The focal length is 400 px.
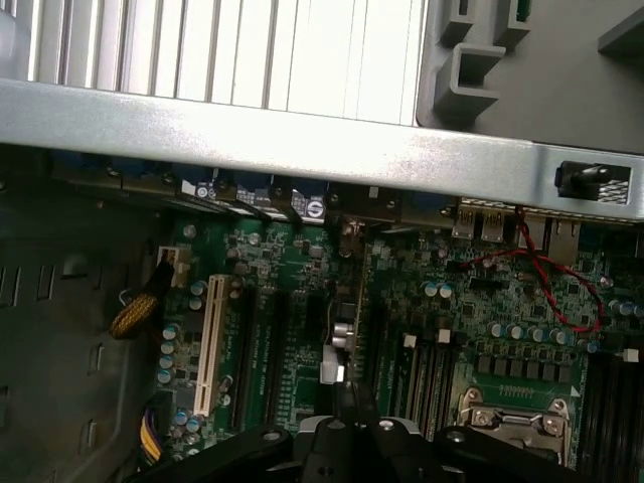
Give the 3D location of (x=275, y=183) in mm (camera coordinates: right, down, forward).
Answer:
(-17, -23, 143)

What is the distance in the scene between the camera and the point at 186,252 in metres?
0.245

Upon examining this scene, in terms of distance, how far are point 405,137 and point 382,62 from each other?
18.9 centimetres

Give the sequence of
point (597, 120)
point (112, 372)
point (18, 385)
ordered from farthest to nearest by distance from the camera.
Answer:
point (597, 120) → point (112, 372) → point (18, 385)

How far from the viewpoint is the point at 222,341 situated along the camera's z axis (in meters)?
0.252

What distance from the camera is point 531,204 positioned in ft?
0.340

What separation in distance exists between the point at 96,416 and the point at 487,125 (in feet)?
0.944

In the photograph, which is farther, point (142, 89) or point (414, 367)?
point (142, 89)

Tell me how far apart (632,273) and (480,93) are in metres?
0.155

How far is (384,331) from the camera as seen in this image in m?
0.251

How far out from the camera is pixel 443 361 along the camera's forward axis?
0.824 ft

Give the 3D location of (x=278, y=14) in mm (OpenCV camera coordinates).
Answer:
(-29, -157, 266)

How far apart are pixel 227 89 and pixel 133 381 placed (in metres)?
0.196

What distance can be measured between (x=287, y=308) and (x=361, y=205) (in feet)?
0.418

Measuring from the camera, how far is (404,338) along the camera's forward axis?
0.236m

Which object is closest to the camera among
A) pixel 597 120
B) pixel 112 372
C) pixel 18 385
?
pixel 18 385

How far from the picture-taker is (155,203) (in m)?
0.202

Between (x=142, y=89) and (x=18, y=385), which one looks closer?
(x=18, y=385)

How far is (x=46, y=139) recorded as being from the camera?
10.2cm

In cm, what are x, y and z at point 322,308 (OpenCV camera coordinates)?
(0.1, 4.0, 25.3)

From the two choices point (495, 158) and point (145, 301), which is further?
point (145, 301)

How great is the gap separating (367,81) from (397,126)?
0.181 metres

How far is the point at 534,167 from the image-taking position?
103 mm
